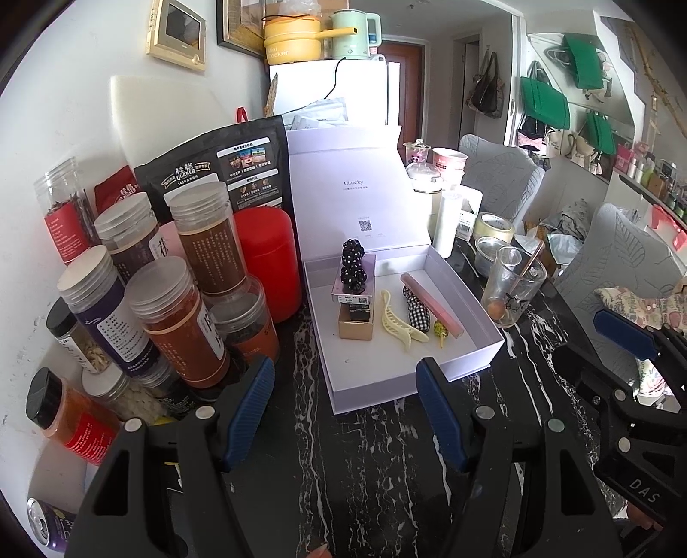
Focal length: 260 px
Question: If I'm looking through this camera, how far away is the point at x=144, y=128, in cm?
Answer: 26.1 cm

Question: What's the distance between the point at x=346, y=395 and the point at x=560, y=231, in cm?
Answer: 209.0 cm

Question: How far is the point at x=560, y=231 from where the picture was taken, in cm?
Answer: 143.7 cm

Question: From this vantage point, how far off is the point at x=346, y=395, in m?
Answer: 0.257 m

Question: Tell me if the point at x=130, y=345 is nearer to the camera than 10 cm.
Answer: nope

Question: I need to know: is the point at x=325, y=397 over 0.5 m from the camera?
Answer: nope

